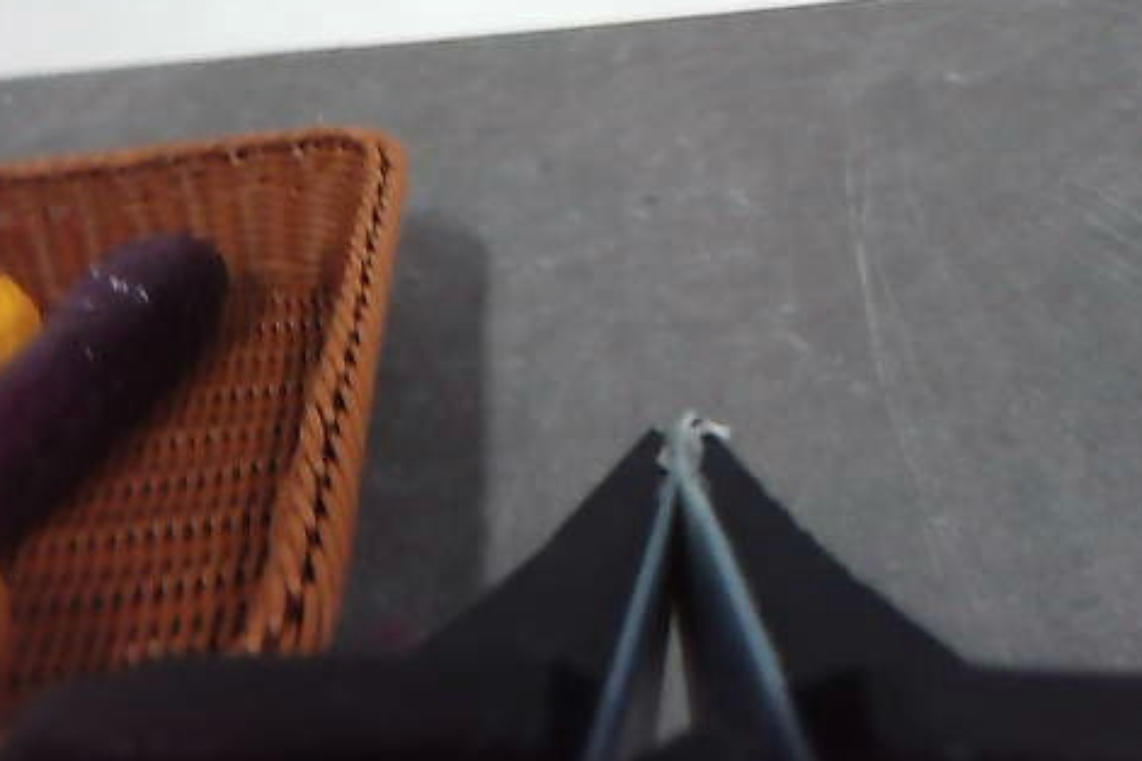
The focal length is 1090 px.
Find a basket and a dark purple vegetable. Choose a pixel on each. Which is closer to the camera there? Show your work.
Basket: pixel (204, 541), depth ≈ 30.2 cm
Dark purple vegetable: pixel (134, 323), depth ≈ 33.7 cm
Comparison: 30.2 < 33.7
Closer: basket
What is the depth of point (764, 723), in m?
0.079
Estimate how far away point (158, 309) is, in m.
0.346
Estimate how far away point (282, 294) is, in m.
0.417
